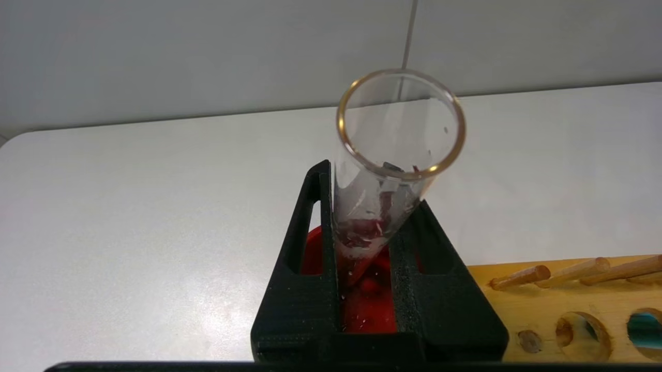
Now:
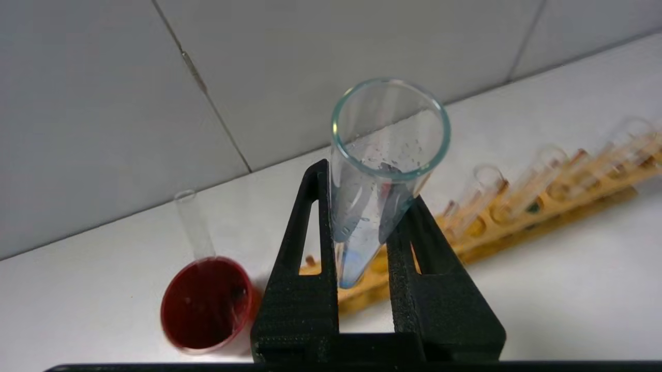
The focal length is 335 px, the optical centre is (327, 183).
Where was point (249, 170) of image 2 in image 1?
[399, 95]
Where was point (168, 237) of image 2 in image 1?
[267, 158]
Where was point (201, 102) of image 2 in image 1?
out of view
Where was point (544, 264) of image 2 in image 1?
out of view
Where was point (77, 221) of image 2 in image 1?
[152, 101]
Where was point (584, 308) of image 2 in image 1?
out of view
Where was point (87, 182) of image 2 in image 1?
[183, 43]
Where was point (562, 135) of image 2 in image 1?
out of view
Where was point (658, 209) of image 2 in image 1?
out of view
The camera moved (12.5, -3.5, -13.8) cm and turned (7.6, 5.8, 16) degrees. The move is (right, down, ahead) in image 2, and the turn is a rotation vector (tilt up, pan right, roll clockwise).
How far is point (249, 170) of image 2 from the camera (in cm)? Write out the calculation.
Same point in image 1: (399, 95)
Lens distortion: small
Without the rotation = (399, 95) rotated by (-7.6, -5.8, -16) degrees = (343, 130)
Parallax in x = 343 − 249 = 94 px
Pixels from centre = 343 − 327 = 16 px
Depth = (focal length × move right − pixels from centre × move ahead) / parallax = (335 × 12.5 − 16 × (-13.8)) / 94 = (4187.5 − (-220.8)) / 94 = 4408.3 / 94 = 46.9 cm
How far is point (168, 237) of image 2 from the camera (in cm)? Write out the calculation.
Same point in image 1: (267, 158)
Lens distortion: small
Without the rotation = (267, 158) rotated by (-7.6, -5.8, -16) degrees = (233, 225)
Parallax in x = 233 − 168 = 65 px
Pixels from centre = 233 − 327 = -94 px
Depth = (focal length × move right − pixels from centre × move ahead) / parallax = (335 × 12.5 − (-94) × (-13.8)) / 65 = (4187.5 − 1297.2) / 65 = 2890.3 / 65 = 44.5 cm
